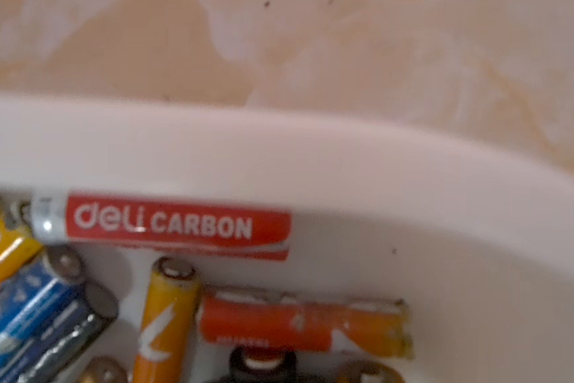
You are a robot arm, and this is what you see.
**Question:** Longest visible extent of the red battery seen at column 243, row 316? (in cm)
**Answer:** Tip to tip, the red battery seen at column 243, row 316 measures about 4.1 centimetres.

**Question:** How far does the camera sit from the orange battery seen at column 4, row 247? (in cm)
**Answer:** The depth of the orange battery seen at column 4, row 247 is 8.8 centimetres.

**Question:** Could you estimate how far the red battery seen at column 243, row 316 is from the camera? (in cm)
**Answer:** The camera is separated from the red battery seen at column 243, row 316 by 8.8 centimetres.

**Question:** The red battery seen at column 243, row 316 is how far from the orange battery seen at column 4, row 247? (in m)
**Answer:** The straight-line distance between the orange battery seen at column 4, row 247 and the red battery seen at column 243, row 316 is 0.049 metres.

